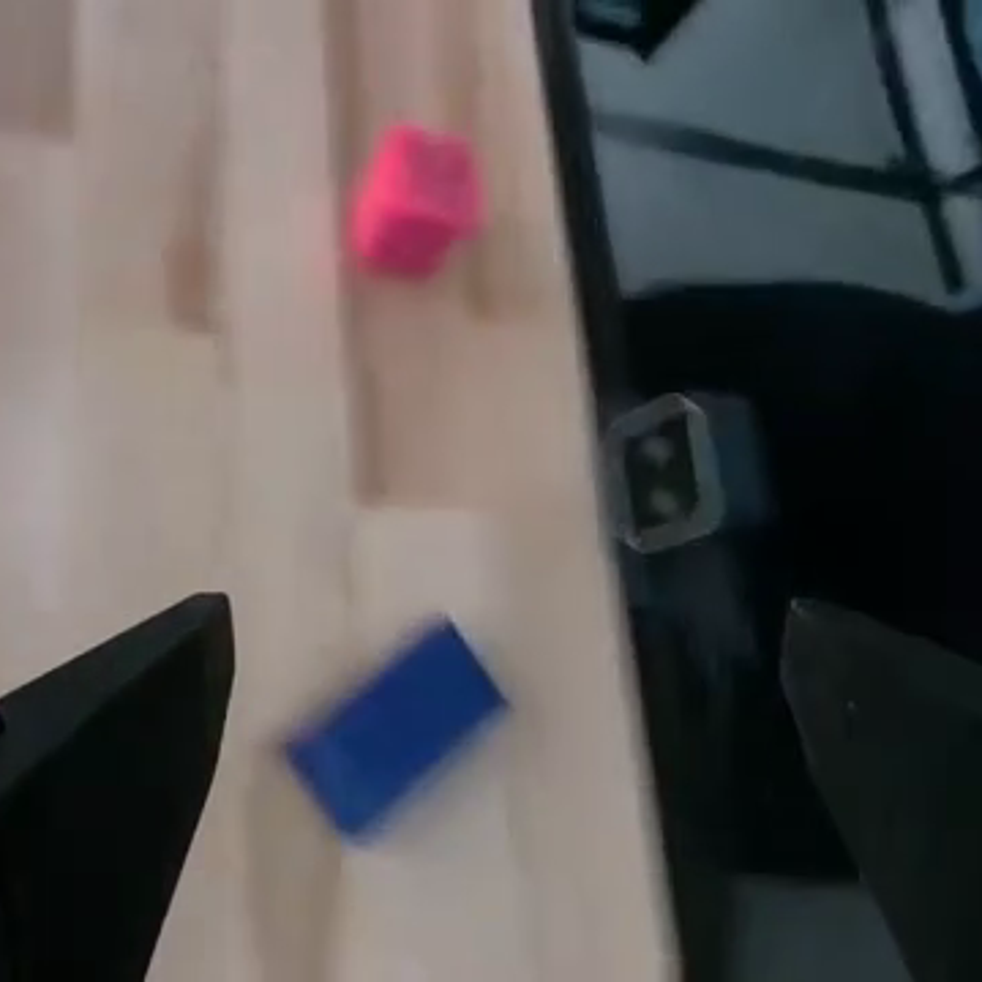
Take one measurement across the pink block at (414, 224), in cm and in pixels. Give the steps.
Real size ≈ 4.9 cm
Edge pixels: (403, 279), (433, 132)
Apparent size = sqrt((433 - 403)^2 + (279 - 132)^2) = 150 px
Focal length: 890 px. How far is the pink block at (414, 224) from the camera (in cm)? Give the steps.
Distance from the camera = focal length * real size / apparent size = 890 * 4.9 / 150 = 29.1 cm
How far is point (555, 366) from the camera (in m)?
0.333
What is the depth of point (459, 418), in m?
0.311
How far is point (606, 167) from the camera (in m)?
0.370
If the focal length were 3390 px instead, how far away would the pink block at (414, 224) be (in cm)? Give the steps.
Distance from the camera = focal length * real size / apparent size = 3390 * 4.9 / 150 = 110.7 cm
